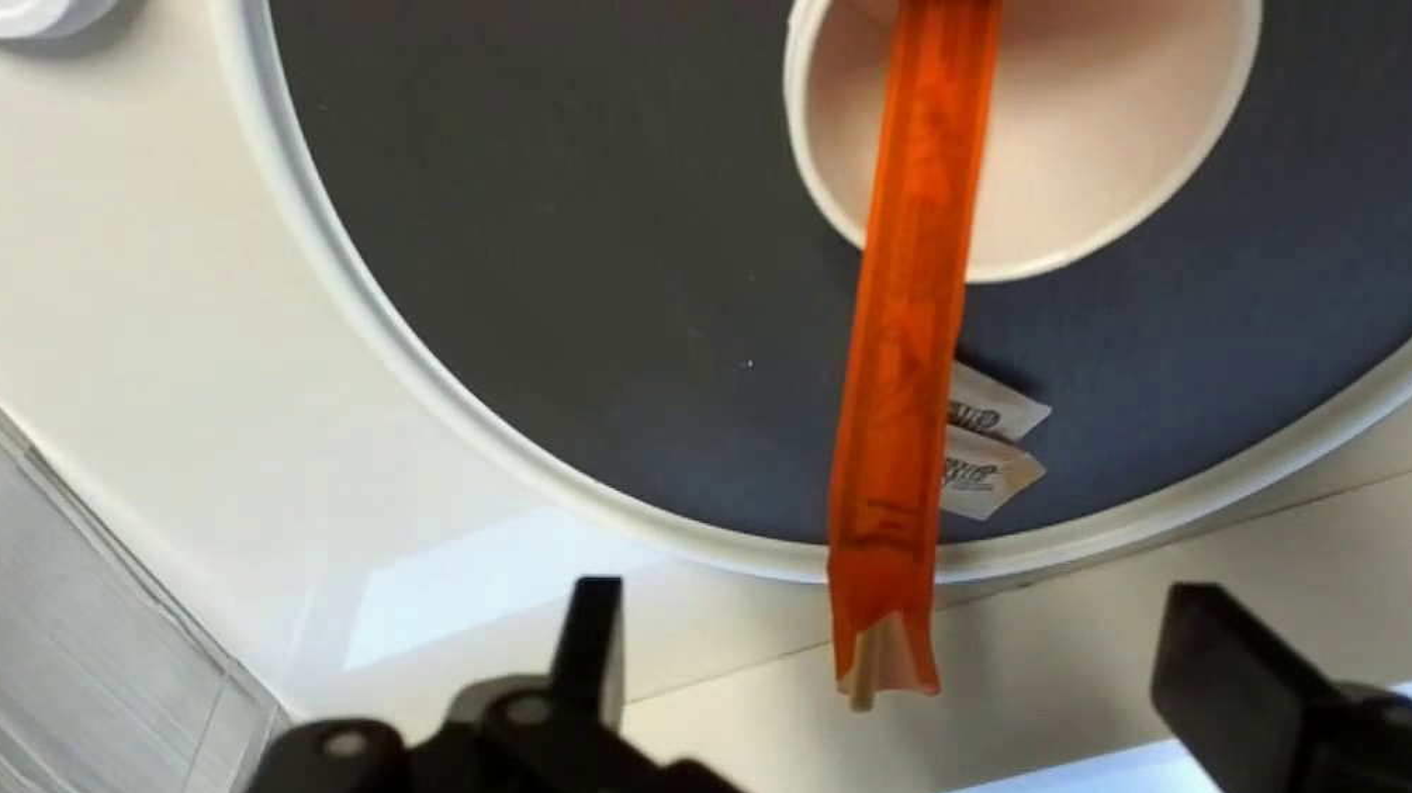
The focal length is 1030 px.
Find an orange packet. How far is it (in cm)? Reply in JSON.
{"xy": [885, 557], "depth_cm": 20.9}
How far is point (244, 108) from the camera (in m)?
0.318
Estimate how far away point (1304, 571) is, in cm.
46.7
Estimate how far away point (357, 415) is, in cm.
44.8
